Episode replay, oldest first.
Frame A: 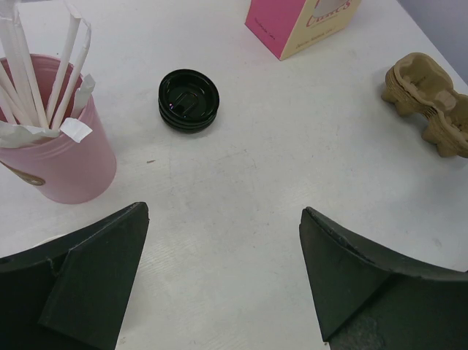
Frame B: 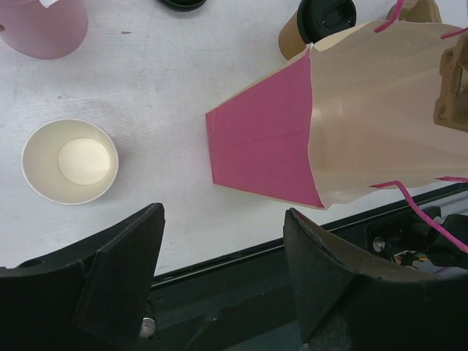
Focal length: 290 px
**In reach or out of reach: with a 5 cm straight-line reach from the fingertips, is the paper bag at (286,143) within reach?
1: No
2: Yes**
1

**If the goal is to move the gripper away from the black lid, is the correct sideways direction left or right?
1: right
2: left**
2

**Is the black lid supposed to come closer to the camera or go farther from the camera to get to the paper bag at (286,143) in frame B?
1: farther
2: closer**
2

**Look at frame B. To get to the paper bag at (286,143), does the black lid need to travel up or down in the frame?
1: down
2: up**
1

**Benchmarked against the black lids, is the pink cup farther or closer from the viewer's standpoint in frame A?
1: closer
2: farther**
1

